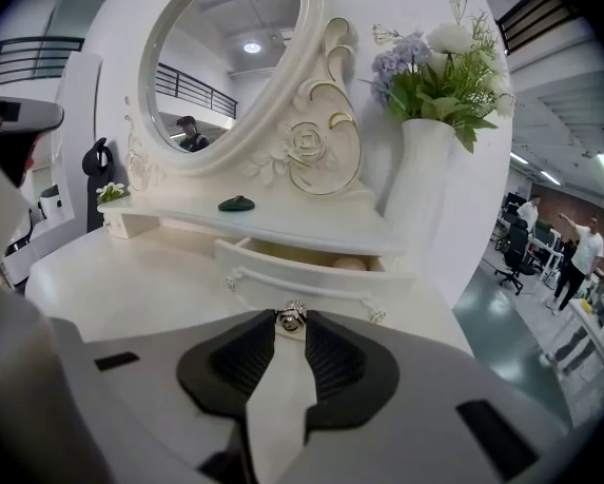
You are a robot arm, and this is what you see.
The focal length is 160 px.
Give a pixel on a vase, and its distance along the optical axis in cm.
x=420, y=182, 18.3 cm
